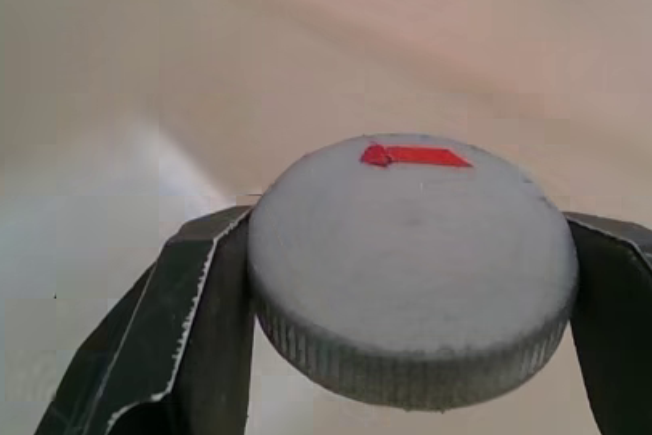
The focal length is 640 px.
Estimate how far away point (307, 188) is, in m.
0.097
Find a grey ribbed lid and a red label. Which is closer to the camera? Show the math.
Grey ribbed lid: at (416, 267), depth: about 8.3 cm
Red label: at (381, 154), depth: about 10.4 cm
Depths: 8.3 < 10.4
Closer: grey ribbed lid
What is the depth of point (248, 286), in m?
0.090
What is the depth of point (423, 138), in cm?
10.9
